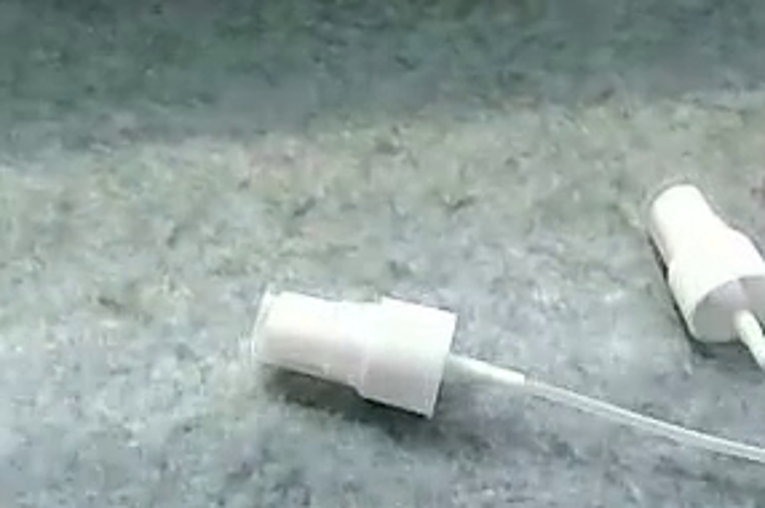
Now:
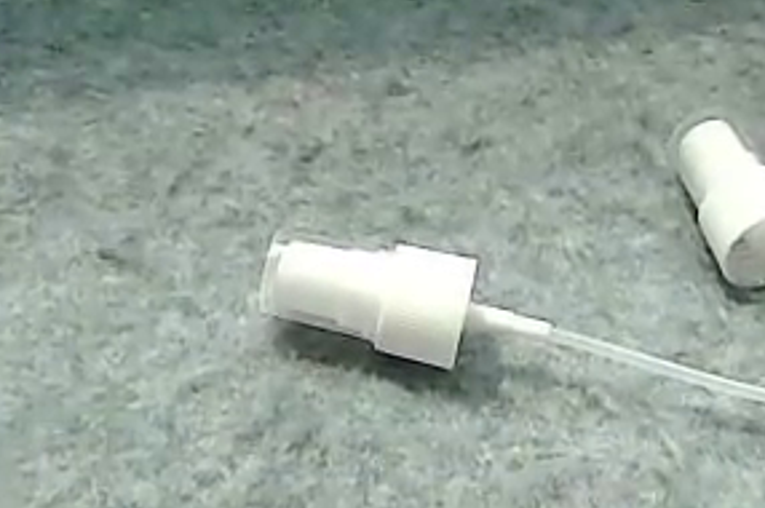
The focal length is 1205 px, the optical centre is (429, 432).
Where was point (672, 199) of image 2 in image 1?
[644, 257]
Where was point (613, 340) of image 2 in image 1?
[584, 391]
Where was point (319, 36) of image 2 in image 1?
[314, 95]
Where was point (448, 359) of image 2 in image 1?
[427, 406]
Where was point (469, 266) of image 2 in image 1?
[449, 319]
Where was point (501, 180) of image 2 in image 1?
[483, 236]
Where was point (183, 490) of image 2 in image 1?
out of view
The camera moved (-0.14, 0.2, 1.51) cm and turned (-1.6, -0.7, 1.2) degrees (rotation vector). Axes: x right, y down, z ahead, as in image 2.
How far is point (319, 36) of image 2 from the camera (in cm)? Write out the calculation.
Same point in image 1: (314, 95)
Lens distortion: small
Without the rotation = (314, 95) rotated by (1.6, 0.7, -1.2) degrees = (321, 61)
Parallax in y = 61 − 36 = 25 px
Pixels from centre = 61 − 432 = -371 px
Depth = (focal length × move down − pixels from centre × move ahead) / parallax = (1205 × 0.2 − (-371) × 1.51) / 25 = (241 − (-560.21)) / 25 = 801.21 / 25 = 32.0 cm
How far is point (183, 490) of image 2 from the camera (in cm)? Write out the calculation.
Same point in image 1: out of view, so can't triangulate
Estimated depth ≈ 22.3 cm
